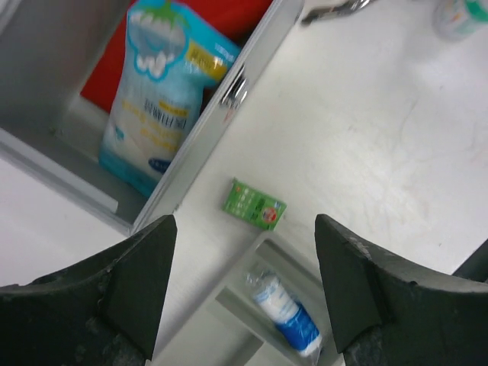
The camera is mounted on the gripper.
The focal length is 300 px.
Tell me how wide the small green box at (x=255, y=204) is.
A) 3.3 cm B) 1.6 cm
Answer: A
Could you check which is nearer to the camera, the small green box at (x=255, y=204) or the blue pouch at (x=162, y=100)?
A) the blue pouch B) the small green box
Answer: A
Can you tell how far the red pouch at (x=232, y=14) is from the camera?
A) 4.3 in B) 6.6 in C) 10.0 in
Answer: C
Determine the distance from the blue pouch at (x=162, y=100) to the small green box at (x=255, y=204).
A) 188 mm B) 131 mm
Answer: B
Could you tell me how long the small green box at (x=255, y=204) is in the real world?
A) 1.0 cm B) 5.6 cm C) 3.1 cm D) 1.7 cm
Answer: B
